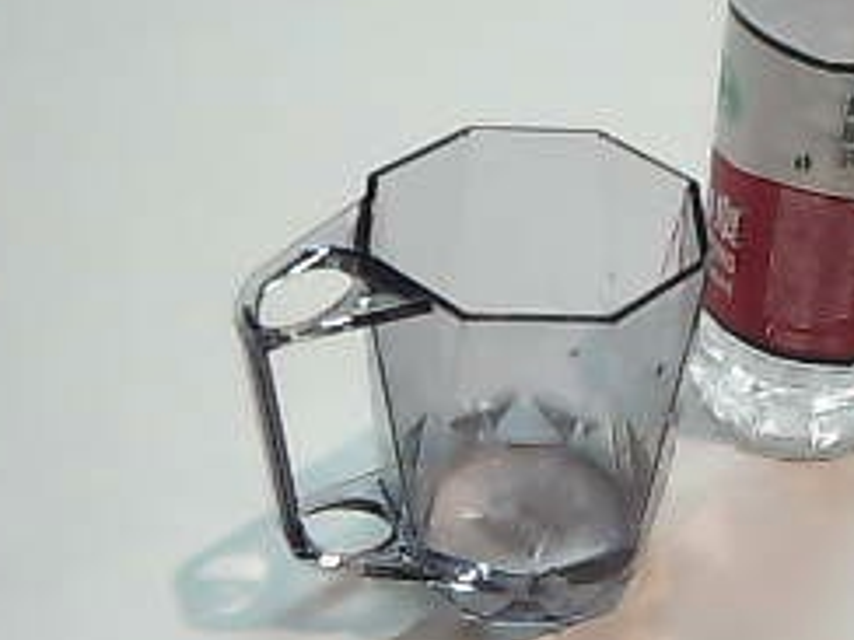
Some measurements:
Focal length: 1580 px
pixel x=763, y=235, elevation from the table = 2.8 inches.
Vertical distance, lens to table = 11.9 inches.
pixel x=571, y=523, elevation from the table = 1.3 inches.
